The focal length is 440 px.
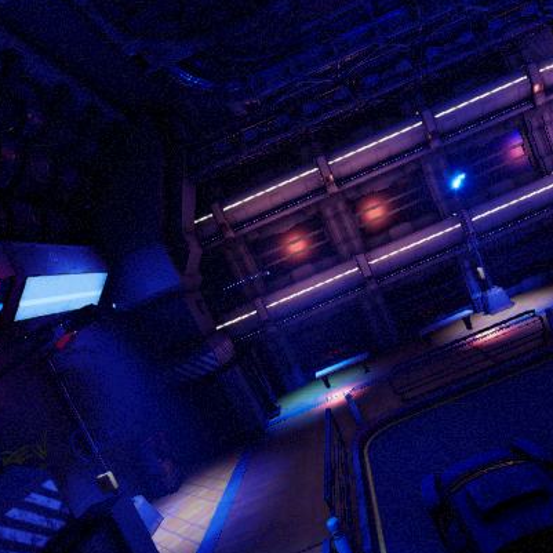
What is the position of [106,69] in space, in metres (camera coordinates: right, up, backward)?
(-4.79, 5.92, -14.34)

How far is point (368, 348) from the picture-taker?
2082 cm

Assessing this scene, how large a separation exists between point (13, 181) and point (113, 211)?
4.15 metres

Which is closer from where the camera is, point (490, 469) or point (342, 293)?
point (490, 469)

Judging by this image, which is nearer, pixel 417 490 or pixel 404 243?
pixel 417 490

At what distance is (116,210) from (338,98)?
925cm

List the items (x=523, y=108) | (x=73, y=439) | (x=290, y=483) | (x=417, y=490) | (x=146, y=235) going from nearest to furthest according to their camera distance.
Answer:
(x=417, y=490) → (x=290, y=483) → (x=73, y=439) → (x=146, y=235) → (x=523, y=108)

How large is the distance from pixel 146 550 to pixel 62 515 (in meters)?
1.52

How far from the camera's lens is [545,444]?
825 cm

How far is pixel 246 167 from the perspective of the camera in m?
21.5

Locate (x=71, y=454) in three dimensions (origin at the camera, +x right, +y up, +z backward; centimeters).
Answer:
(-562, -502, -1270)

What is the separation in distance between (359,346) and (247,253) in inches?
276

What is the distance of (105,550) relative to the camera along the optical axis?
695 centimetres

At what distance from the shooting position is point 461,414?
11.2m

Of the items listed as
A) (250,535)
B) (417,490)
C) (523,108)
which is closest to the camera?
(417,490)

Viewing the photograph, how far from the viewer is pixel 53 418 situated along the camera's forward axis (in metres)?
12.8

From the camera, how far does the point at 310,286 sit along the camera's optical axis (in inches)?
790

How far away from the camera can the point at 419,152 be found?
19543 mm

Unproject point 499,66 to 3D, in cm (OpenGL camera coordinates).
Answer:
(1017, 937, -1976)

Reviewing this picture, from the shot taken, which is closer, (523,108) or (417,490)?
(417,490)

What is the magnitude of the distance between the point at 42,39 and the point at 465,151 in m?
16.4

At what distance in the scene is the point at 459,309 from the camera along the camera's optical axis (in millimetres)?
20228

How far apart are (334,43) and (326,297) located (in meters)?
10.5
